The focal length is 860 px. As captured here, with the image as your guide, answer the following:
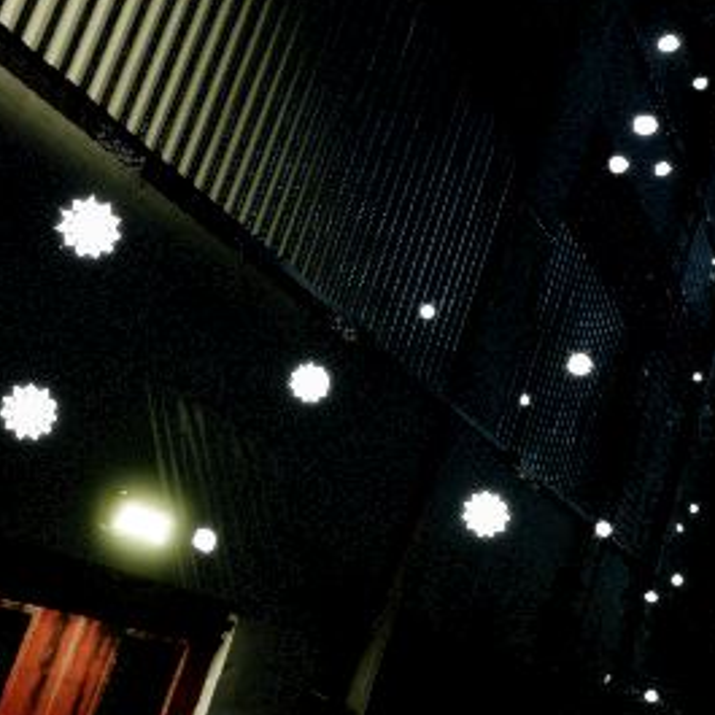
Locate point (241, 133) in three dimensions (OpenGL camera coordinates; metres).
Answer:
(-0.88, 1.60, -6.43)

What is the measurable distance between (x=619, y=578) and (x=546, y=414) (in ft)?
15.3

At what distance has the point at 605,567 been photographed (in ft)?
45.3

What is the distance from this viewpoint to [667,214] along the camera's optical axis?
14.0m

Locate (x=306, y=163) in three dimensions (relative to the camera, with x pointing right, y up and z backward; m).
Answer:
(-0.44, 1.51, -7.04)

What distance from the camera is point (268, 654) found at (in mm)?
7251

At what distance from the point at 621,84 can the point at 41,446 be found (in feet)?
31.1

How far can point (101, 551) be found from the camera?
224 inches

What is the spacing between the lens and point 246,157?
21.3 feet

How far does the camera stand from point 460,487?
9238 millimetres

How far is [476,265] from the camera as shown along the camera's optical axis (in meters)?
9.41

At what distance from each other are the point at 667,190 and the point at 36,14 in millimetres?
10981

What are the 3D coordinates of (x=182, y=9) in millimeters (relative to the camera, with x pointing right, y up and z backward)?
(-1192, 2276, -5876)

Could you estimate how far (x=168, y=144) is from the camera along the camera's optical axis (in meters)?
5.88

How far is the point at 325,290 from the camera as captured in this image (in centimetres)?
739

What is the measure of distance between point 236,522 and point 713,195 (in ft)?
41.0
